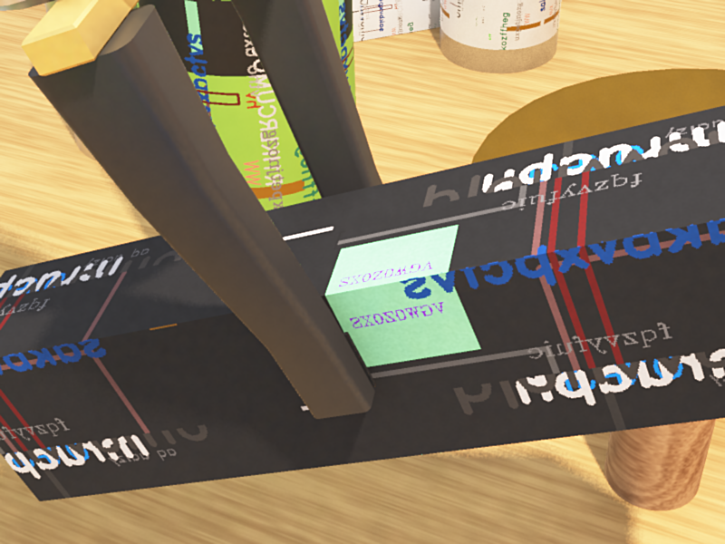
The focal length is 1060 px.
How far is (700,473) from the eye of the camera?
361 mm

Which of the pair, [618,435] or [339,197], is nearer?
[339,197]

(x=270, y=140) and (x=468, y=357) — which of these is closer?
(x=468, y=357)

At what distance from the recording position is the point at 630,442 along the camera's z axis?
1.151ft

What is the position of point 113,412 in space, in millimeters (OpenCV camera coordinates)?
(-58, 33, 247)

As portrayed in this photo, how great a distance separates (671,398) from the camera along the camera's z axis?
0.210 m

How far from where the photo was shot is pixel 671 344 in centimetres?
20.1

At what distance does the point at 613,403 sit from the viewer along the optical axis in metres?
0.214

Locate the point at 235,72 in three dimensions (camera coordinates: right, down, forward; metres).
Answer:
(-0.043, -0.067, 0.357)

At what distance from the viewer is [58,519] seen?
0.367 m

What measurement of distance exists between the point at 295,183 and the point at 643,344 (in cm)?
20.6

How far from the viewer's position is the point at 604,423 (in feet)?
0.714

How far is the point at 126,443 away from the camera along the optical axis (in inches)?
9.96

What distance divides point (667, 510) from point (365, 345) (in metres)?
0.190

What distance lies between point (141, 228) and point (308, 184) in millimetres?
139

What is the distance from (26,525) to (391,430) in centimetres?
18.9

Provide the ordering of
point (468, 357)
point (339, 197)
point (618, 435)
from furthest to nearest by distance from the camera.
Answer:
point (618, 435), point (339, 197), point (468, 357)

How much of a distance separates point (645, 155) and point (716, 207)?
25mm

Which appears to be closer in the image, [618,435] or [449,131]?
[618,435]

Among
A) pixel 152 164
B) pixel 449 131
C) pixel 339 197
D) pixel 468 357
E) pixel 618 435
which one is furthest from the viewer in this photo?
pixel 449 131

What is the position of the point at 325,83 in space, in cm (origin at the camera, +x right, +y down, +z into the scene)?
(-0.8, -4.1, 22.9)

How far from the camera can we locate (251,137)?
0.372 meters

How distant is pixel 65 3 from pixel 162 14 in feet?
0.653
